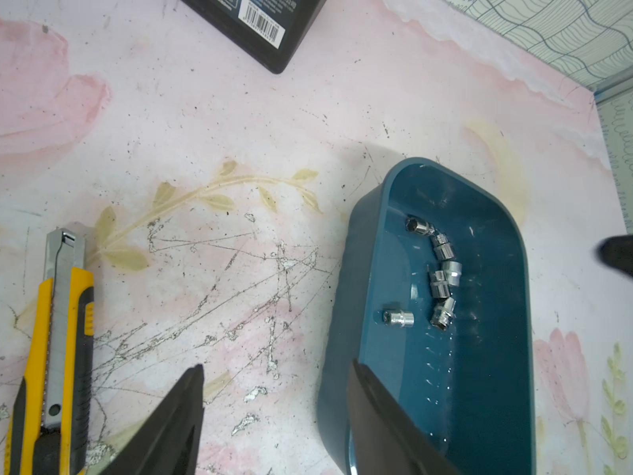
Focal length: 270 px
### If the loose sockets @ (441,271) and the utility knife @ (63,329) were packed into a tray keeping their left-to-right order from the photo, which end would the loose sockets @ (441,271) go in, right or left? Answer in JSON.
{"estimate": "right"}

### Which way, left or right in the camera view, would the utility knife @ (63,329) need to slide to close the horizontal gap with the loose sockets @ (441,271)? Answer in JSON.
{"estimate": "right"}

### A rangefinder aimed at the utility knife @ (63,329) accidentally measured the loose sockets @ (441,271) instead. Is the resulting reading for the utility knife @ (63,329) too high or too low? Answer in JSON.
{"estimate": "too high"}

